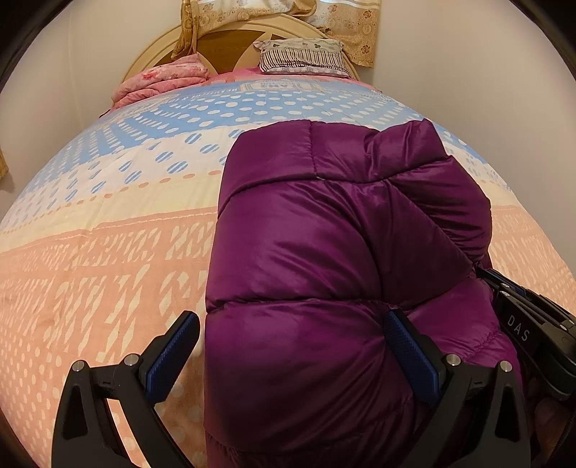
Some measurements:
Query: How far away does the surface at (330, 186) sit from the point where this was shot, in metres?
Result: About 0.095 m.
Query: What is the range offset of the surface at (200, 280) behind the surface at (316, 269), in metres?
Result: About 0.059 m.
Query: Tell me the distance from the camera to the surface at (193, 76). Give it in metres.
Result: About 0.850 m.
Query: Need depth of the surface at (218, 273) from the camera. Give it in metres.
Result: About 0.095 m.
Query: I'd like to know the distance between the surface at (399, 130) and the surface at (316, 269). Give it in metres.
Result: About 0.085 m.
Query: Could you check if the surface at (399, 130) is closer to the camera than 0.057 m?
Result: No.
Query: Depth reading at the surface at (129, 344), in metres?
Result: About 0.109 m.
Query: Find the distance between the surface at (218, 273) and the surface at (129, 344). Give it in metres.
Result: About 0.093 m.
